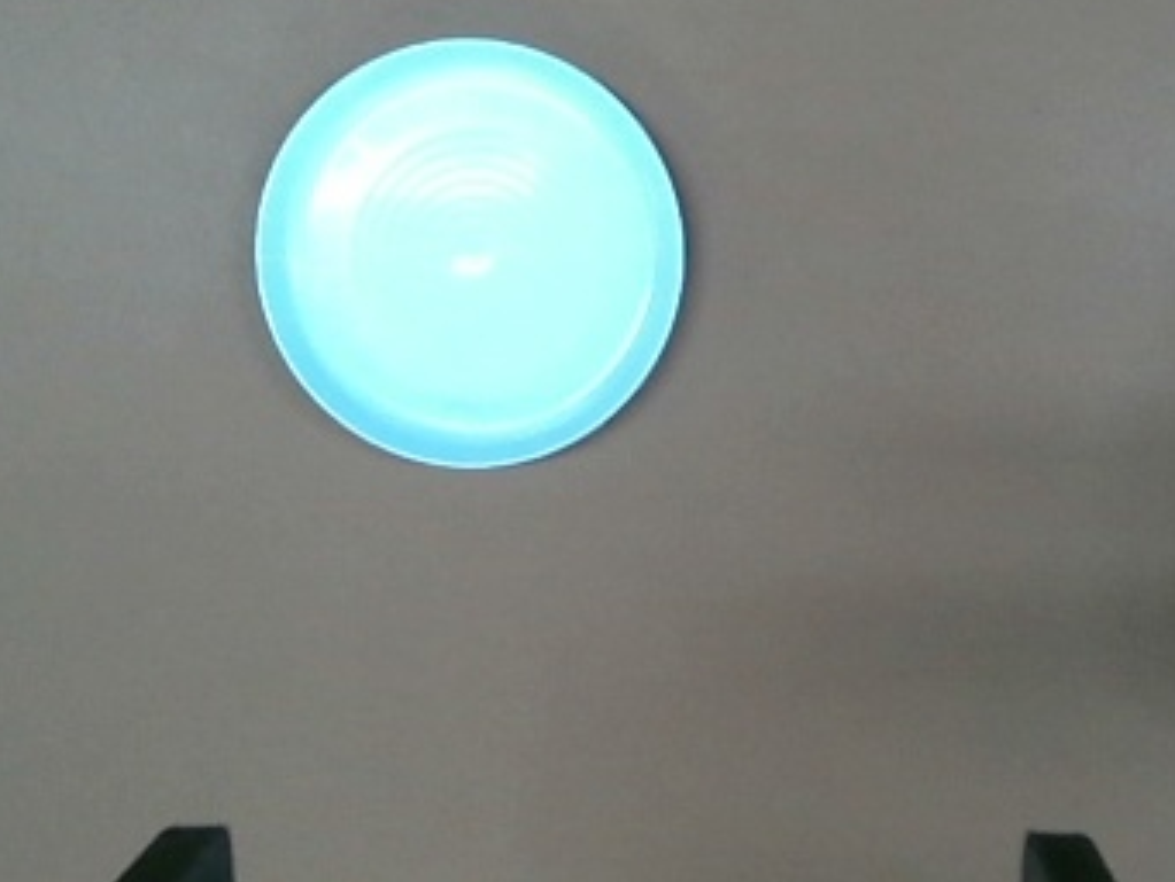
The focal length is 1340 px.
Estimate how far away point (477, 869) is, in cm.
62.4
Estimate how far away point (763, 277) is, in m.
0.602
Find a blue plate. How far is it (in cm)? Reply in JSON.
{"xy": [466, 232], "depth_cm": 58.8}
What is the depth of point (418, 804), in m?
0.620
